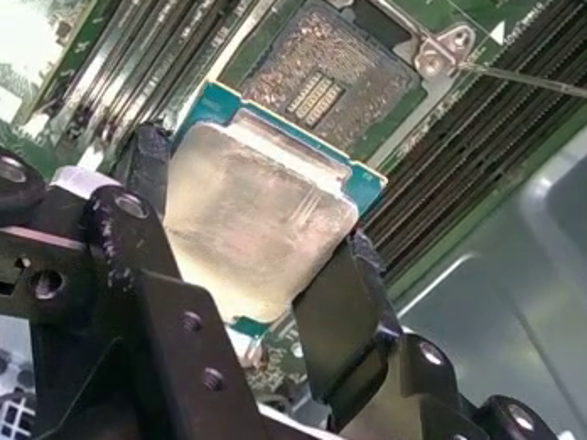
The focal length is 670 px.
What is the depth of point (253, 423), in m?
0.075
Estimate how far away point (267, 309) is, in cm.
15.7
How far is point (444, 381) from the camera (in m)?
0.113
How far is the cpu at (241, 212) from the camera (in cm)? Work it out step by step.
True size ≈ 4.0 cm
Opposite edges: (169, 169), (324, 262)
Size in pixels = √((324 - 169)² + (262 - 169)²) = 181 px
Distance = focal length × true size / size in pixels = 670 × 4.0 / 181 = 14.8 cm
